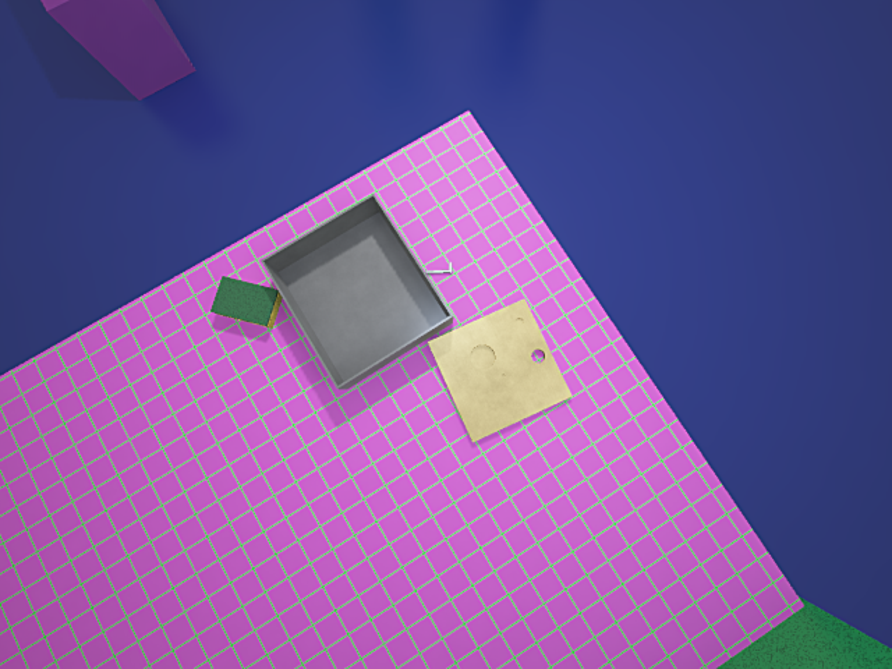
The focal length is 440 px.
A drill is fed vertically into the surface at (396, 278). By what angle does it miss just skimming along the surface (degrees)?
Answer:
90
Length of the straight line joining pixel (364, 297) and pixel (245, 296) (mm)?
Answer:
215
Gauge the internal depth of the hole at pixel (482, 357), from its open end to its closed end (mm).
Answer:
9
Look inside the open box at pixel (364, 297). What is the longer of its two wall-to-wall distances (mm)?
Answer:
260
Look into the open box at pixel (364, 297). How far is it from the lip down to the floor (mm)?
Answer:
70
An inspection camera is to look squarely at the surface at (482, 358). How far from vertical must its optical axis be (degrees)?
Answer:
1
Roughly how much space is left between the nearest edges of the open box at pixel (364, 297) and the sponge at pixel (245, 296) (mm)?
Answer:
9
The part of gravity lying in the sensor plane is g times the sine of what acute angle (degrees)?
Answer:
8
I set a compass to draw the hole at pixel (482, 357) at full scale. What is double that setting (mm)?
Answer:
47
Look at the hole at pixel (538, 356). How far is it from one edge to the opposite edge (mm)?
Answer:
26
